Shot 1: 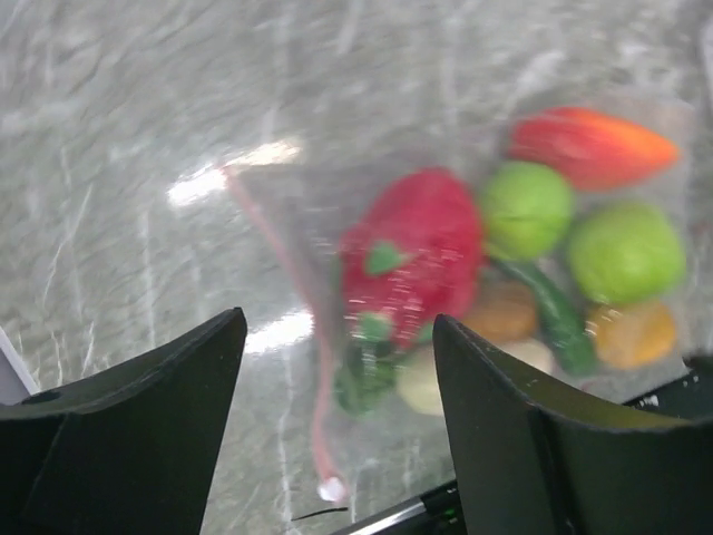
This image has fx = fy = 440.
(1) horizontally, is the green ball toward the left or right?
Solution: Right
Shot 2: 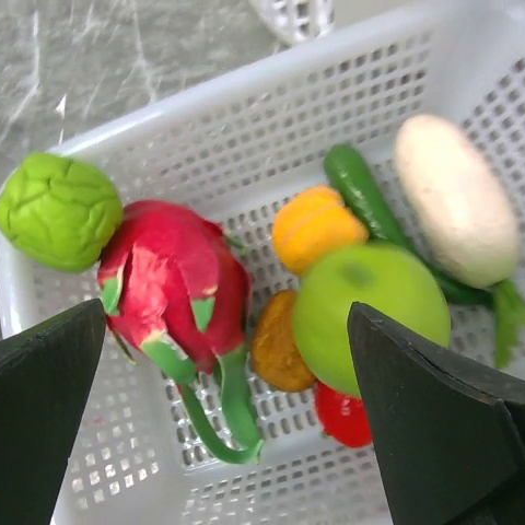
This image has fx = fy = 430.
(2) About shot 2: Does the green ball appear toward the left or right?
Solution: Left
